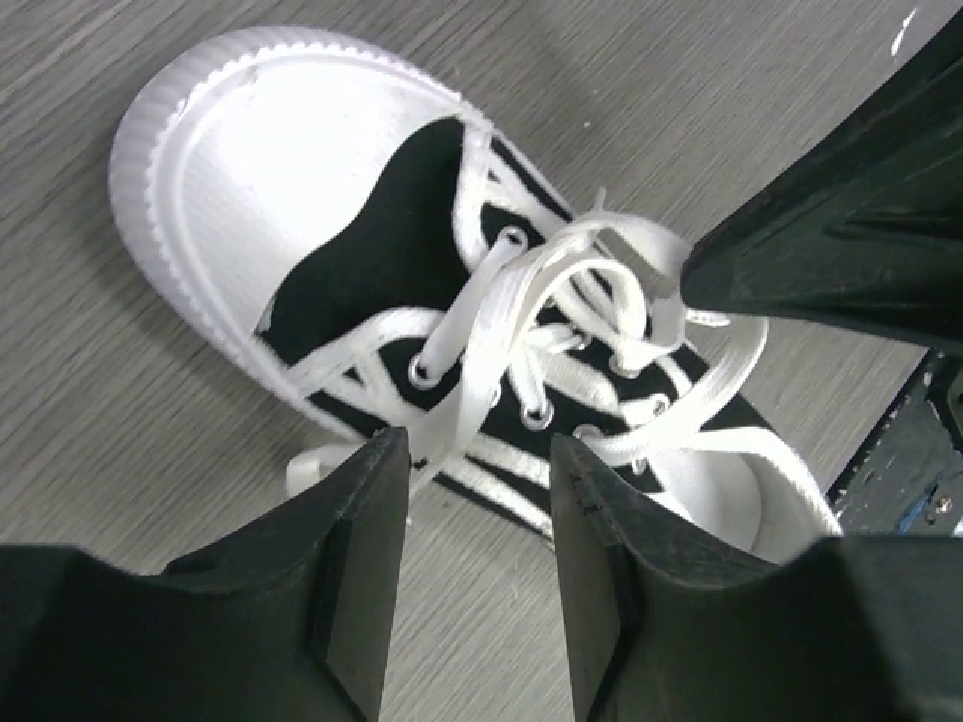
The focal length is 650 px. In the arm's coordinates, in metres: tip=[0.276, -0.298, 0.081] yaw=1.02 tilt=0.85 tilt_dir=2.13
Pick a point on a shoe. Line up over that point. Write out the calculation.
Shoe: pixel (352, 233)
Spot straight below the gripper: (455, 433)
Gap right in the picture ≈ -0.021 m
Gap up in the picture ≈ 0.047 m
Picture right, in the arm's axes = (cos(yaw), sin(yaw)) = (cos(1.02), sin(1.02)) = (0.523, 0.852)
Picture up, in the arm's axes = (-sin(yaw), cos(yaw)) = (-0.852, 0.523)
Move = gap right * picture right + gap up * picture up = -0.021 * (0.523, 0.852) + 0.047 * (-0.852, 0.523) = (-0.051, 0.007) m
New position = tip + move = (0.276, -0.298) + (-0.051, 0.007) = (0.225, -0.291) m
Distance to move = sqrt((-0.051)^2 + 0.007^2) = 0.051 m
Lined up already (within 0.02 m)? 0.051 >= 0.02, so no
